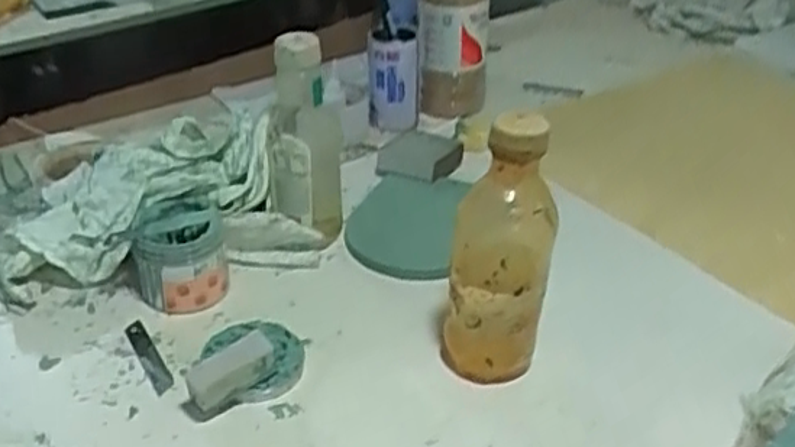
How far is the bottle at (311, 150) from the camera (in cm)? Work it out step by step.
Edges: (308, 32), (308, 226)
Physical size: about 17.7 cm
Size in pixels = 226 - 32 = 194 px
Focal length: about 860 px
Depth = focal length * physical size / size in pixels = 860 * 17.7 / 194 = 78.5 cm
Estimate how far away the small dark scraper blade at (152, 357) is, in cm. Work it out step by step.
Edges: (130, 324), (167, 390)
Physical size: about 6.3 cm
Size in pixels = sqrt((167 - 130)^2 + (390 - 324)^2) = 76 px
Depth = focal length * physical size / size in pixels = 860 * 6.3 / 76 = 71.3 cm
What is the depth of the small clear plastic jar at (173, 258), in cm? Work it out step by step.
Edges: (178, 201), (178, 314)
Physical size: about 10.1 cm
Size in pixels = 314 - 201 = 113 px
Depth = focal length * physical size / size in pixels = 860 * 10.1 / 113 = 76.9 cm
